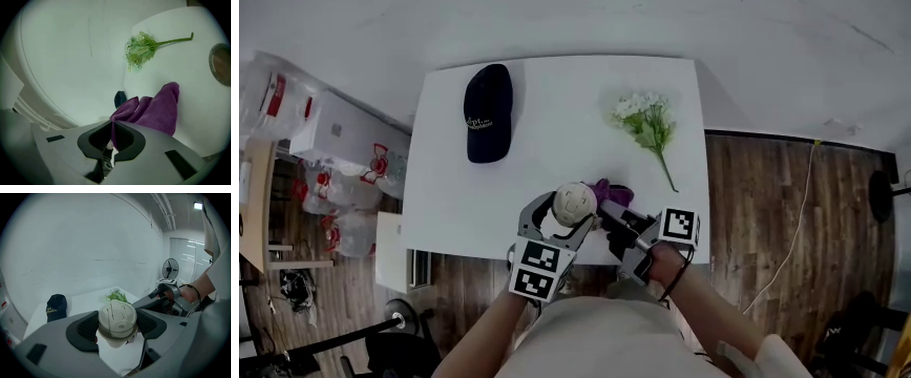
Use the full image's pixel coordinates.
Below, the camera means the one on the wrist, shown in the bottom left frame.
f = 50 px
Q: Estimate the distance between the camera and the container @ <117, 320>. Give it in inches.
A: 3.4
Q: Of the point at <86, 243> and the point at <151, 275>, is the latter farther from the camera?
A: yes
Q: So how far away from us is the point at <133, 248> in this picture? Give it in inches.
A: 27.5
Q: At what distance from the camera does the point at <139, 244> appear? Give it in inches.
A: 29.2
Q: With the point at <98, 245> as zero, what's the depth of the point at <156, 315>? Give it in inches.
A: -15.2
